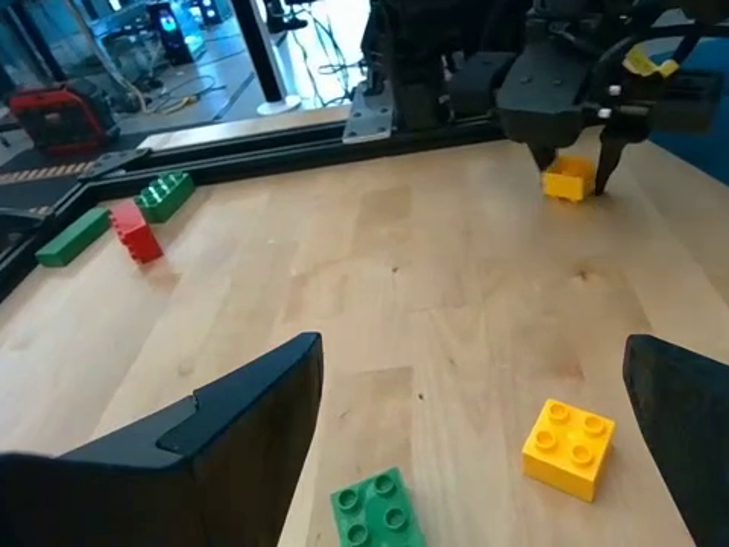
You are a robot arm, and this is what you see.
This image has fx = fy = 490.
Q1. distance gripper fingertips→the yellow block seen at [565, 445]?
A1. 12.7 cm.

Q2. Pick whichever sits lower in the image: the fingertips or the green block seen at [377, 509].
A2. The green block seen at [377, 509] is lower in the image.

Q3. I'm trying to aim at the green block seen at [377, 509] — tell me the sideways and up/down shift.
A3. Correction is 3.2 cm to the left and 10.4 cm down.

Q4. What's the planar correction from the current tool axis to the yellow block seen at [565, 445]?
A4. In the gripper's own frame, pointing the fingers straight at the yellow block seen at [565, 445] calls for a shift of 4.9 cm to the right and 8.6 cm down.

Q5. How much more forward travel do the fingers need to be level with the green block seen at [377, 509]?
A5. Estimated 6.2 cm.

